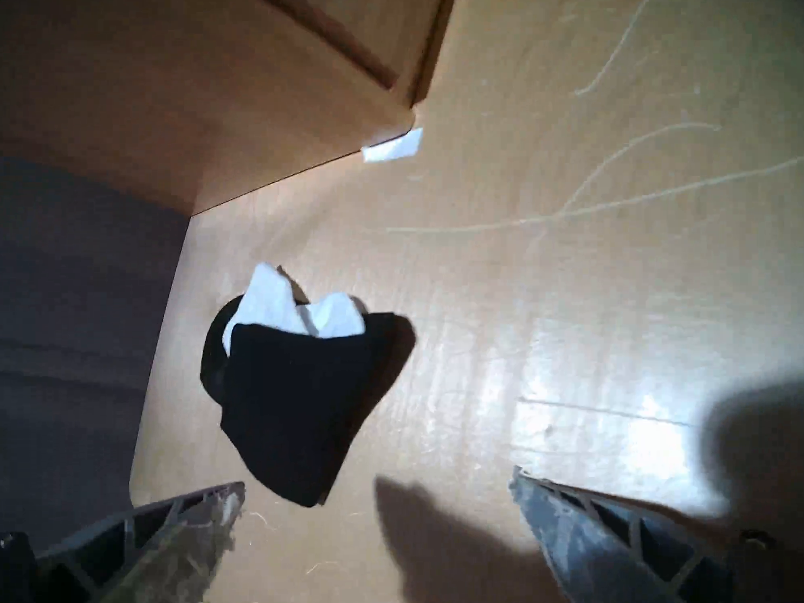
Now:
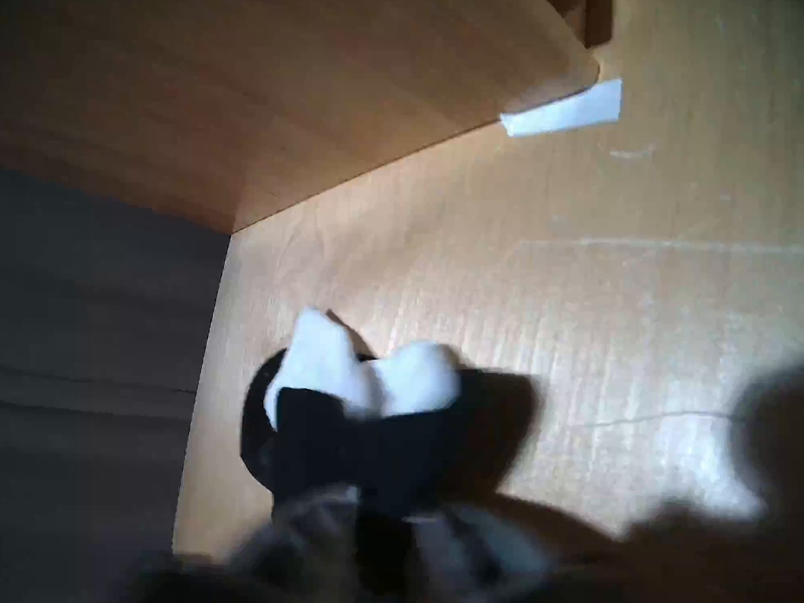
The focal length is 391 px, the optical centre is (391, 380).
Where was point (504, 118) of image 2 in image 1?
[363, 150]
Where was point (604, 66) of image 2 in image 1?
[418, 117]
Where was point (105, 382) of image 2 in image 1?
[68, 352]
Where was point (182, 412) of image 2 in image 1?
[140, 383]
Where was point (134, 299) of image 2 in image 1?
[98, 273]
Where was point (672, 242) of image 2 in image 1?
[424, 230]
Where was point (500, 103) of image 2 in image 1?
[360, 140]
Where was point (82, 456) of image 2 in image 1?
[45, 422]
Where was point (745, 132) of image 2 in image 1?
[470, 161]
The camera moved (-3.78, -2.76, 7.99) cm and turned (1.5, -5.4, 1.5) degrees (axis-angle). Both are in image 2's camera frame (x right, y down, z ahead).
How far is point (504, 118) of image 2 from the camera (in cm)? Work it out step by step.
Same point in image 1: (363, 150)
Lens distortion: too large to triangulate
Depth: about 12.7 cm
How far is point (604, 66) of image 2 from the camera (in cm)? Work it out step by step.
Same point in image 1: (418, 117)
Lens distortion: too large to triangulate
Depth: about 9.9 cm
